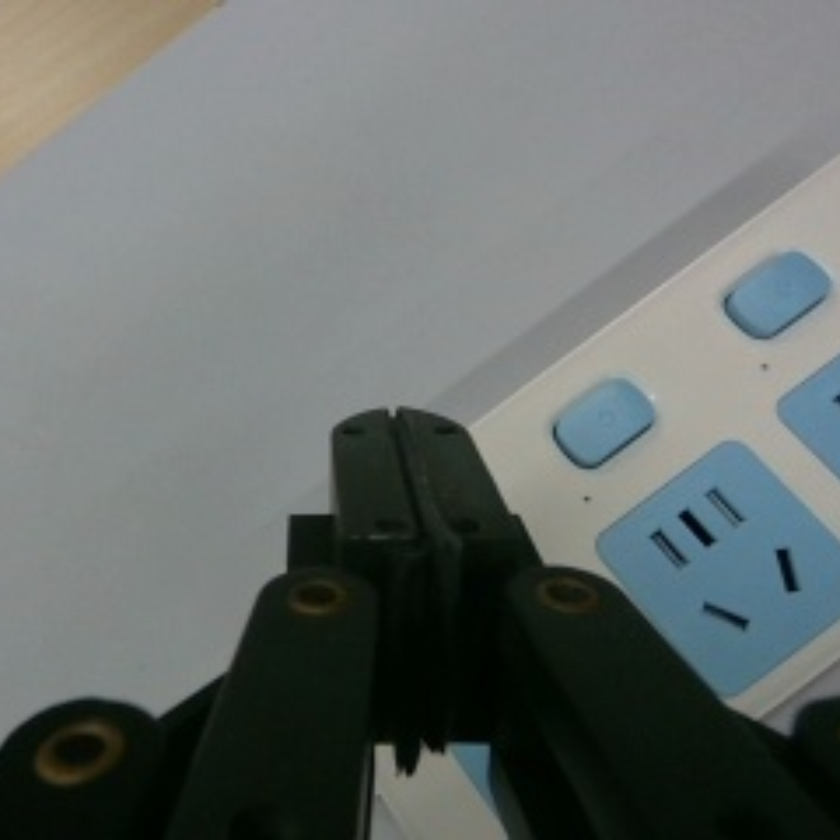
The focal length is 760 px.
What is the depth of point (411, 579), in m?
0.082
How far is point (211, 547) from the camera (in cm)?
18.7
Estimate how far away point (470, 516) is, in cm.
8.6
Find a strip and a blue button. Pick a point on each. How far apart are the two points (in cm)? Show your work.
Strip: at (813, 435), depth ≈ 13.8 cm
Blue button: at (603, 421), depth ≈ 14.5 cm
Difference in the image plane ≈ 3.6 cm
Depth difference = 14.5 - 13.8 = 0.7 cm
Total distance = √(difference in the image plane² + depth difference²) = √(3.6² + 0.7²) = 3.7 cm
